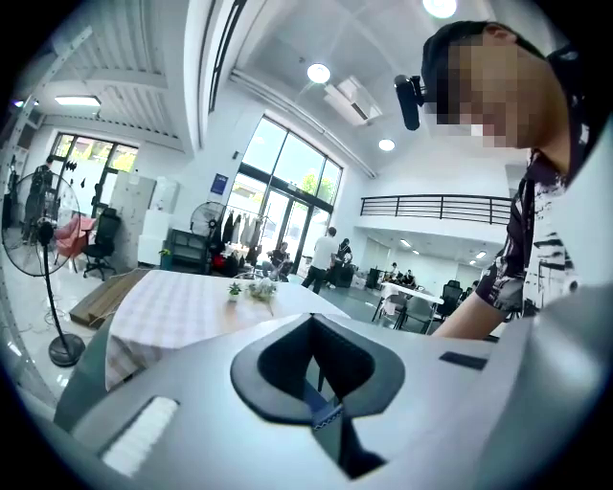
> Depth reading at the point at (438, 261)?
541cm.
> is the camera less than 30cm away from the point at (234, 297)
No.
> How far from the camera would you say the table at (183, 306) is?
48cm.
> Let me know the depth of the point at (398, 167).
479cm.
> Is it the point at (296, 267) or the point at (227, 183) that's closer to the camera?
The point at (227, 183).
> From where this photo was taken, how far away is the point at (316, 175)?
486cm.
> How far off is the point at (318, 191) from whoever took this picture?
500cm.
